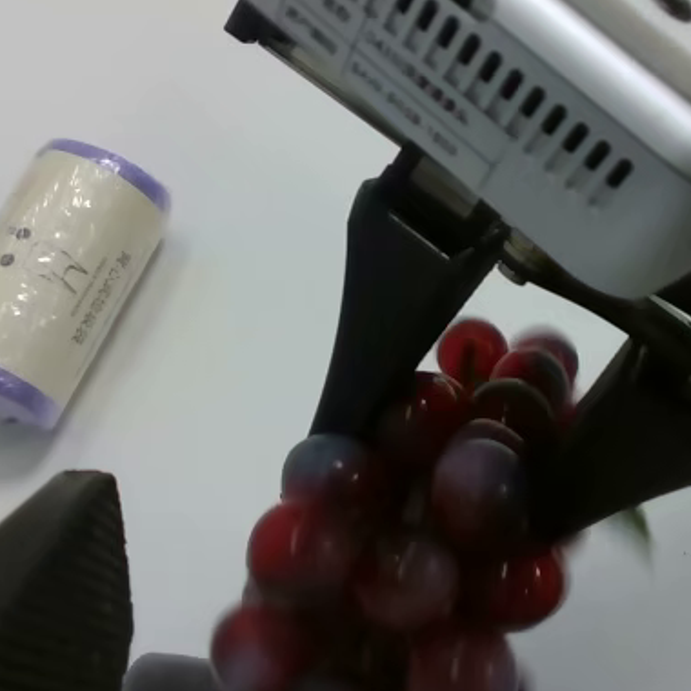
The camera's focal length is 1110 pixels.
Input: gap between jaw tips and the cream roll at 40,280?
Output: 14.8 in.
